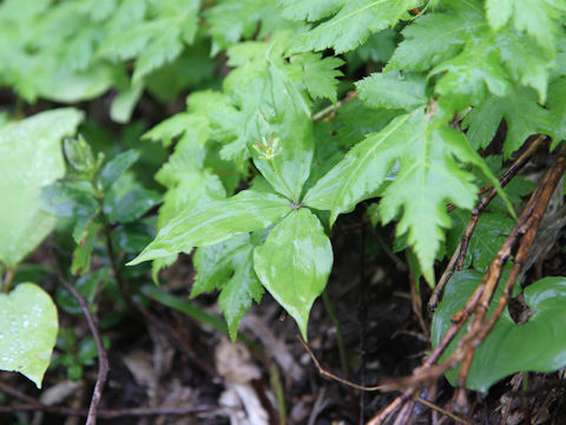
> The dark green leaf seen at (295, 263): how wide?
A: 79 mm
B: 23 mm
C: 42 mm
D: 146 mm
C: 42 mm
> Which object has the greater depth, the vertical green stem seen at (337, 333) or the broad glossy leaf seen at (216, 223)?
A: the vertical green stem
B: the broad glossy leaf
A: the vertical green stem
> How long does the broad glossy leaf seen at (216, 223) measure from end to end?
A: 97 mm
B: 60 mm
A: 97 mm
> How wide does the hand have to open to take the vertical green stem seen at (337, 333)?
3 mm
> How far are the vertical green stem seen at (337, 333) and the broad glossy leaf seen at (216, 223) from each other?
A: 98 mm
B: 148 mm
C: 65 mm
B: 148 mm
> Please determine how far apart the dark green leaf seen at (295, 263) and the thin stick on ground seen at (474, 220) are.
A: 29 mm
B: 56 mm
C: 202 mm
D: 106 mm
D: 106 mm
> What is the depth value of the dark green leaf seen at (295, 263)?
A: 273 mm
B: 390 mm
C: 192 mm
B: 390 mm
